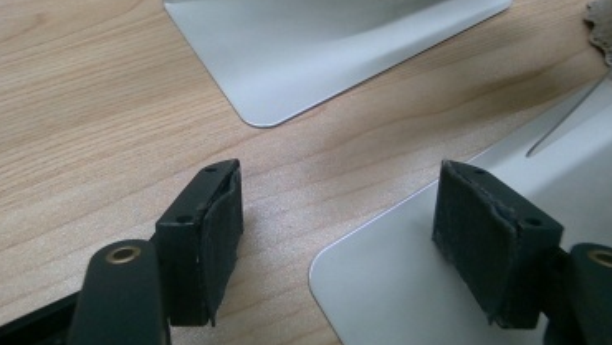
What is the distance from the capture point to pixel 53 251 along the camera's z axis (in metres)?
0.10

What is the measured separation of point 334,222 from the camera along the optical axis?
0.11 metres

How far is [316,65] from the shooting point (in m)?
0.14

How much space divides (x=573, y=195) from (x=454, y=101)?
0.163 feet

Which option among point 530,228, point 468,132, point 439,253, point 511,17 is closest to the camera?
point 530,228

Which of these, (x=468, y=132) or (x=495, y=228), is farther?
(x=468, y=132)

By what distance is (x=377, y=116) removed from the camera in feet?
0.43

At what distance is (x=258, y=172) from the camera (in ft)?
0.39

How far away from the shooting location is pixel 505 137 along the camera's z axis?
126 millimetres

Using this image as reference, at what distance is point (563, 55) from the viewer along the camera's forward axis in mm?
148

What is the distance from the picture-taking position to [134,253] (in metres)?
0.06

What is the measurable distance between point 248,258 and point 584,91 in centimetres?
14.0

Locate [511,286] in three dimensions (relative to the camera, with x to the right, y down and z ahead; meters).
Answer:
(0.039, 0.021, 0.067)

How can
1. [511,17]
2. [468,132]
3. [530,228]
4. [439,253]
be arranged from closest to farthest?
[530,228] → [439,253] → [468,132] → [511,17]

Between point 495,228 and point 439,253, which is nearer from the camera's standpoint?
point 495,228

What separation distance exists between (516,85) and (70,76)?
0.17 metres

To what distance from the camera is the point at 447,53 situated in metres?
0.15

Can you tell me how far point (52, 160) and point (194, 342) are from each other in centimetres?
7.8

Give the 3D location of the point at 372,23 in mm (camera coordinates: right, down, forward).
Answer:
(29, -65, 155)

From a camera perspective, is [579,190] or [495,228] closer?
[495,228]

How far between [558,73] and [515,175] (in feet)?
0.19

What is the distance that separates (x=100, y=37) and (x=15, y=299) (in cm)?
10.5

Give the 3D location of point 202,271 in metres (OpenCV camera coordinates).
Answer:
(-0.019, 0.018, 0.067)
